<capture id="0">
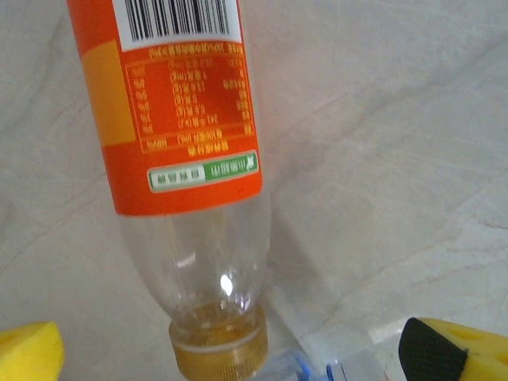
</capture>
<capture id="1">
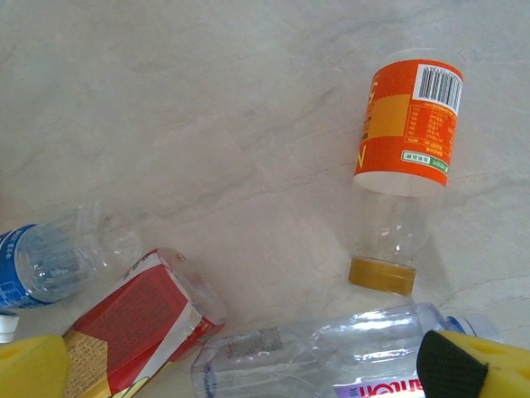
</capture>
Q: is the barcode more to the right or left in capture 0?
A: left
